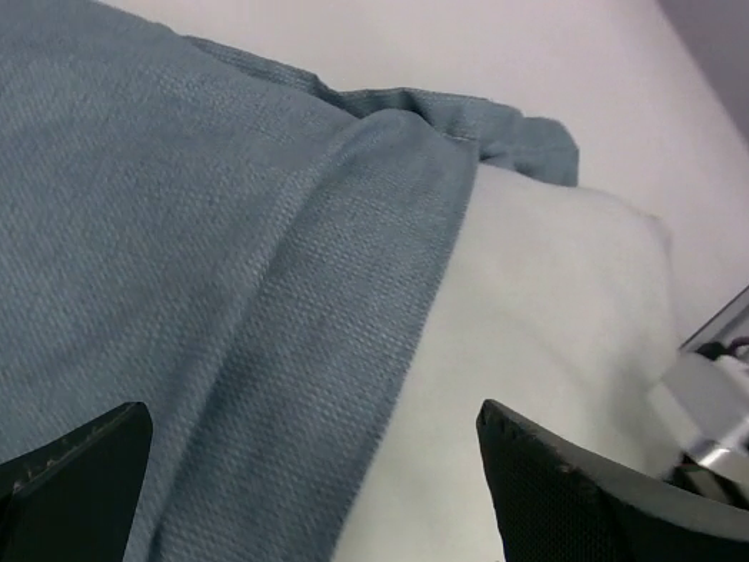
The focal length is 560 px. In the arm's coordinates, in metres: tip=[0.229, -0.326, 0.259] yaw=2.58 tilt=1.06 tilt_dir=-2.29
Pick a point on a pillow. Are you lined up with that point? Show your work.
Pillow: at (549, 321)
Spot straight below the gripper: (278, 420)
Offset right in the image ≈ 0.118 m
Offset up in the image ≈ 0.042 m
Image right, in the arm's axes = (cos(yaw), sin(yaw)) = (cos(2.58), sin(2.58)) = (-0.846, 0.533)
Image up, in the arm's axes = (-sin(yaw), cos(yaw)) = (-0.533, -0.846)
Move = offset right · image right + offset up · image up = 0.118 · (-0.846, 0.533) + 0.042 · (-0.533, -0.846) = (-0.122, 0.027) m
Target = tip + move = (0.229, -0.326) + (-0.122, 0.027) = (0.107, -0.299) m
Distance to move = √((-0.122)² + 0.027²) = 0.125 m
Lined up (within 0.02 m)? 0.125 ≥ 0.02, so no
